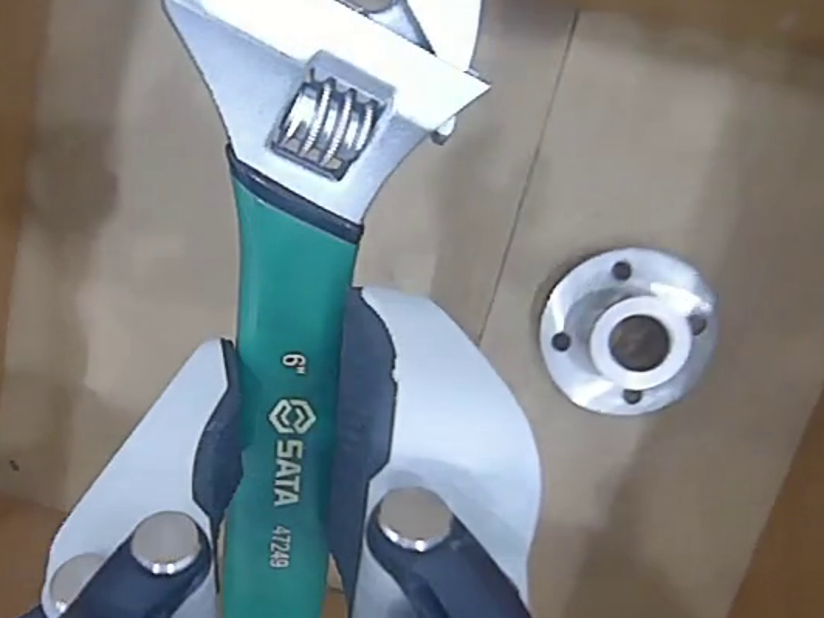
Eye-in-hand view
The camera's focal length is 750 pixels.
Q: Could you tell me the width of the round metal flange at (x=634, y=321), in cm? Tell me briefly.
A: I'd estimate 5.7 cm.
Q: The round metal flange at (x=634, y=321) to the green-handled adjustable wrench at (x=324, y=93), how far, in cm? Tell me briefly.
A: About 16.3 cm.
